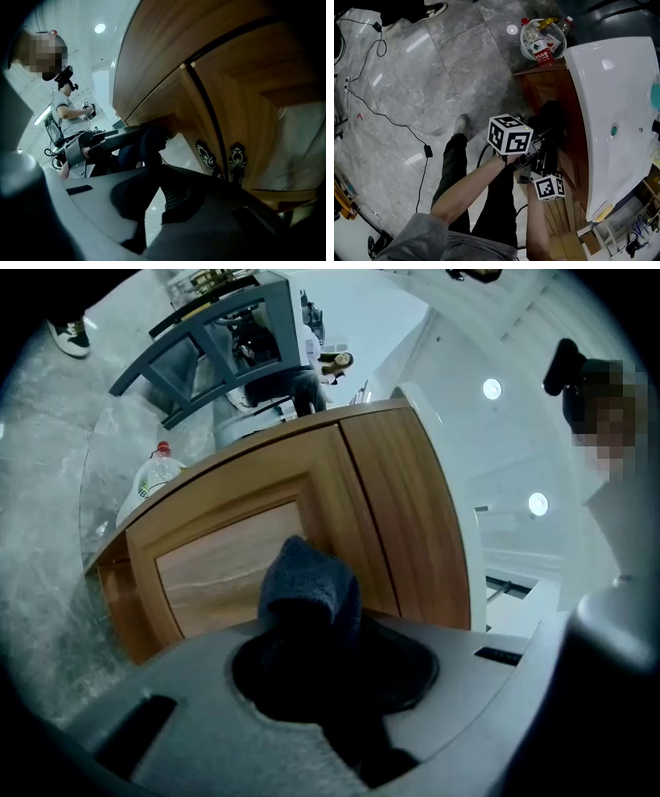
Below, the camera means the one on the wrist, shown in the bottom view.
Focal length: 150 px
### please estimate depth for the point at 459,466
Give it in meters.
Roughly 0.109 meters.

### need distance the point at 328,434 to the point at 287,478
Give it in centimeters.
My estimate is 4.8 centimeters.

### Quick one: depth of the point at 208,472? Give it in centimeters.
The depth is 11.3 centimeters.

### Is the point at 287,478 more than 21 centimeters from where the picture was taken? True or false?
false

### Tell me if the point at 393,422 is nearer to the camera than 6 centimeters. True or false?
false

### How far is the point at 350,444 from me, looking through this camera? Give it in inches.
Looks like 4.4 inches.

